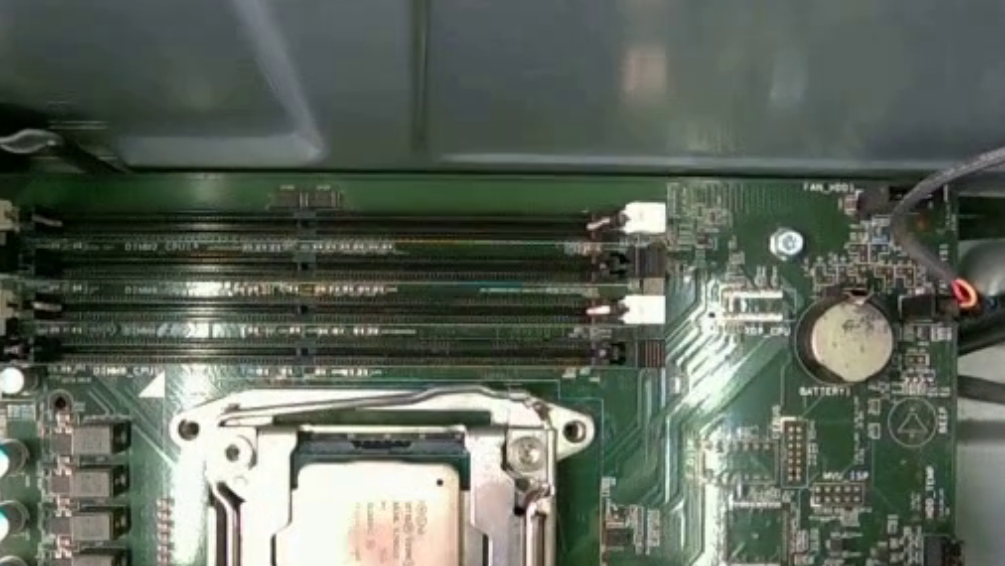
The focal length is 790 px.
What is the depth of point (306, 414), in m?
0.190
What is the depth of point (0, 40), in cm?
12.6
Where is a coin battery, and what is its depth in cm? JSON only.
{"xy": [843, 338], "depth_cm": 18.7}
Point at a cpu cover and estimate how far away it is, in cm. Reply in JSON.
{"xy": [253, 545], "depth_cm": 18.6}
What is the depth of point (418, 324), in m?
0.190
